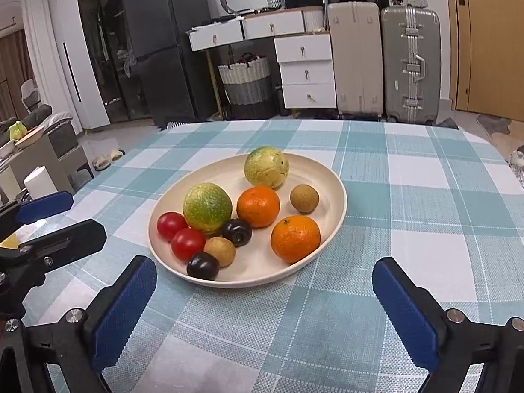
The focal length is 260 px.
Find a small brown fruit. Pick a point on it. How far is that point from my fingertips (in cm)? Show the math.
Where the fingertips would meet: pixel (266, 260), depth ~ 12.9 cm
Small brown fruit: pixel (303, 195), depth ~ 24.6 cm
Ahead = object depth - fingertip depth = 24.6 - 12.9 = 11.7 cm
Right of the fingertips ~ 3.5 cm
Down from the fingertips ~ -2.9 cm
Distance = sqrt(ahead**2 + right**2 + down**2) = sqrt(11.7**2 + 3.5**2 + (-2.9)**2) = 12.6 cm
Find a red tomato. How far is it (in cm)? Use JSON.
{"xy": [170, 223], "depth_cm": 23.6}
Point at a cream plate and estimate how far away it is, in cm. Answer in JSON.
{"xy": [255, 265], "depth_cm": 21.3}
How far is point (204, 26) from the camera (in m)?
1.54
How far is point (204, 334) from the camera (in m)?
0.17
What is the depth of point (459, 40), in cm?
133.9
